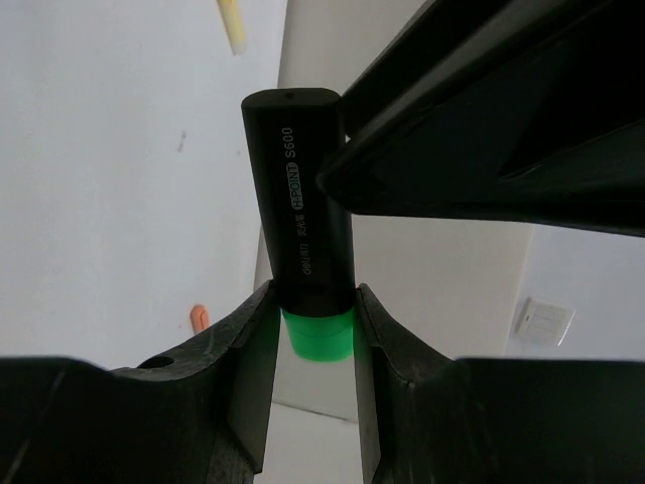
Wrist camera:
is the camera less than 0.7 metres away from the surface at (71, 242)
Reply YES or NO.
YES.
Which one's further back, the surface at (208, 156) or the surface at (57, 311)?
surface at (208, 156)
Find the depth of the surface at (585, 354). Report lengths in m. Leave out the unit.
0.796
